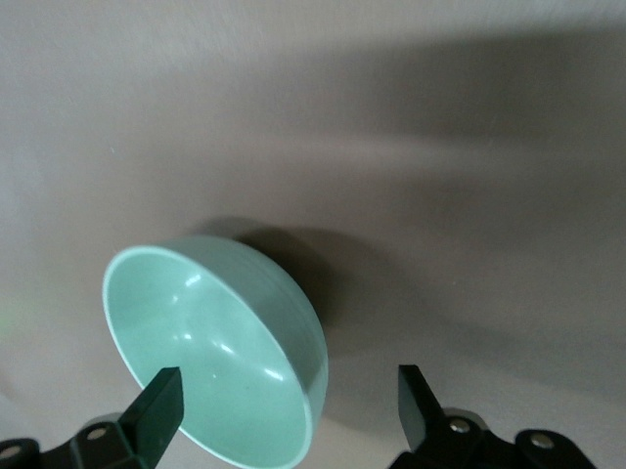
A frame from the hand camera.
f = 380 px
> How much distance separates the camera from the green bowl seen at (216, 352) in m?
0.250 m
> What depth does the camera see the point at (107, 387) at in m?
0.414 m
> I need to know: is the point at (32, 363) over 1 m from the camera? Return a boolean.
False
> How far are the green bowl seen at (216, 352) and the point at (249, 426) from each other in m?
0.053 m
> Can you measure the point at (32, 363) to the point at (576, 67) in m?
0.644 m
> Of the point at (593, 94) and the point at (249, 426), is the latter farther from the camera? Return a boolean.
True
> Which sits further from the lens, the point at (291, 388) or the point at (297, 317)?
The point at (291, 388)
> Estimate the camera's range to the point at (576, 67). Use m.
0.113 m
